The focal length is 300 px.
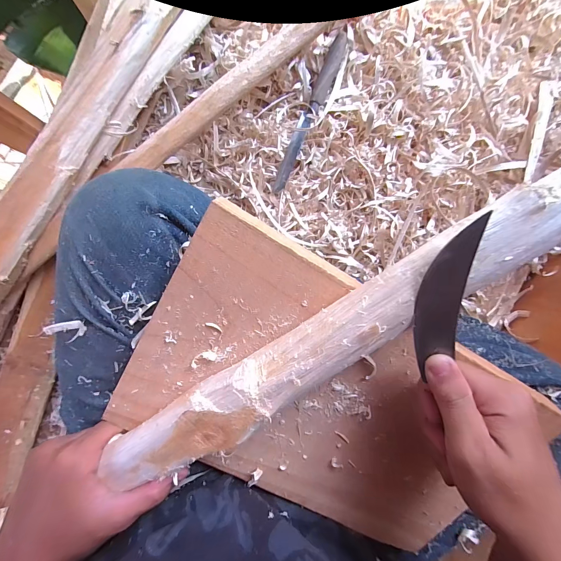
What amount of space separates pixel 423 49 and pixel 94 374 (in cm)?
53.3

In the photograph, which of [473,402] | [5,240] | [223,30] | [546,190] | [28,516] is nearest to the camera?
[546,190]

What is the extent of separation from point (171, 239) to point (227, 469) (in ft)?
0.668

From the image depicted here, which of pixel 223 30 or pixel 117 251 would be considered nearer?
pixel 117 251

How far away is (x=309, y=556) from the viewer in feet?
0.732

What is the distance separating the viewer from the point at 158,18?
0.330 m

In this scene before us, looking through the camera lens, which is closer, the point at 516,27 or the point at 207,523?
the point at 207,523

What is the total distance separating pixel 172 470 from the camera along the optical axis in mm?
227

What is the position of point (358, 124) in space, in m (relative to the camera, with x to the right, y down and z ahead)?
(0.105, -0.209, 0.408)

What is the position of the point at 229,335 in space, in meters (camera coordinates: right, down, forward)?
(-0.038, 0.041, 0.224)

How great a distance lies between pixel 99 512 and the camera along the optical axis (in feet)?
0.726

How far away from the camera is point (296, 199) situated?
1.391 ft

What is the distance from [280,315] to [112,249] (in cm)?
13.2

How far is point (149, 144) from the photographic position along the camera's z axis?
0.349 meters

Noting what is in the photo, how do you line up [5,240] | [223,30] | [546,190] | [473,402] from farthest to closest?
1. [223,30]
2. [5,240]
3. [473,402]
4. [546,190]

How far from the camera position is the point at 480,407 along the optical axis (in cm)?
17.8

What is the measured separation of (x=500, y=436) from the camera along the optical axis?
6.62 inches

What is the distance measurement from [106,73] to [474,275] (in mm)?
393

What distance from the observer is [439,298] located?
175 millimetres

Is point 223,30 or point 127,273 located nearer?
point 127,273

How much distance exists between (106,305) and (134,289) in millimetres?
27

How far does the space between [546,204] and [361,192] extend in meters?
0.277

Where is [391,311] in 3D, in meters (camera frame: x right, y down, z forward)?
(0.066, 0.018, 0.183)
